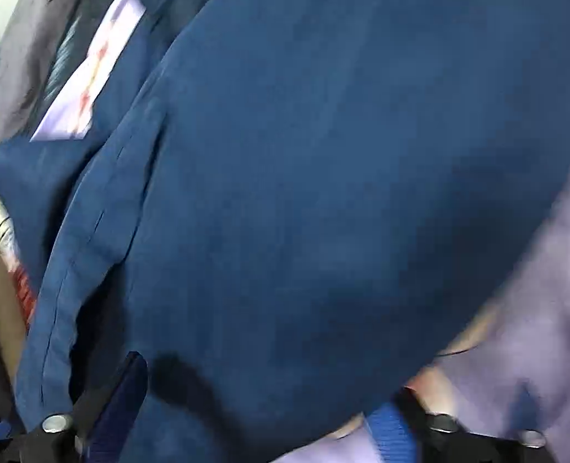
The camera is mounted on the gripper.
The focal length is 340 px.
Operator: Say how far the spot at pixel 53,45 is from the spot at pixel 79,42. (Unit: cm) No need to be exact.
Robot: 8 cm
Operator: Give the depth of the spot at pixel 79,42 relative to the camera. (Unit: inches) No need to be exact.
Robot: 29 in
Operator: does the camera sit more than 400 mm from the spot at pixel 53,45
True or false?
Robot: True
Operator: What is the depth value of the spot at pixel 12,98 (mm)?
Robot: 859 mm
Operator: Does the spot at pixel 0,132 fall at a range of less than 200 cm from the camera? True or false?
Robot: True
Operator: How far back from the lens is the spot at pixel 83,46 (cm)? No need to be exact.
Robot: 77 cm
